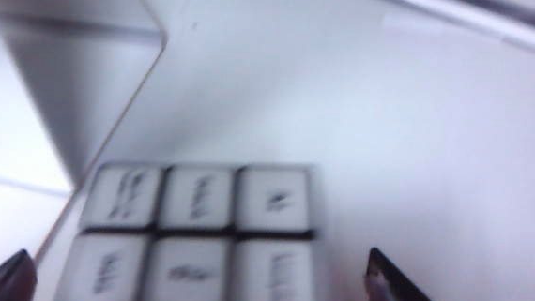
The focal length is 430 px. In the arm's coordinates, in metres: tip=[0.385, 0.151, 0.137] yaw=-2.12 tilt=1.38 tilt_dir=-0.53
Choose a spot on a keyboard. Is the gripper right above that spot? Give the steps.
Keyboard: pixel (185, 238)
Spot straight below the gripper: (200, 253)
Gap right in the picture ~ -0.004 m
Gap up in the picture ~ 0.003 m
Picture right, in the arm's axes = (cos(yaw), sin(yaw)) = (cos(-2.12), sin(-2.12)) = (-0.522, -0.853)
Picture up, in the arm's axes = (-sin(yaw), cos(yaw)) = (0.853, -0.522)
Move = gap right * picture right + gap up * picture up = -0.004 * (-0.522, -0.853) + 0.003 * (0.853, -0.522) = (0.005, 0.002) m
New position = tip + move = (0.385, 0.151) + (0.005, 0.002) = (0.390, 0.153) m
Distance to move = sqrt(0.005**2 + 0.002**2) = 0.005 m
Lined up (within 0.02 m)? 0.005 < 0.02, so yes
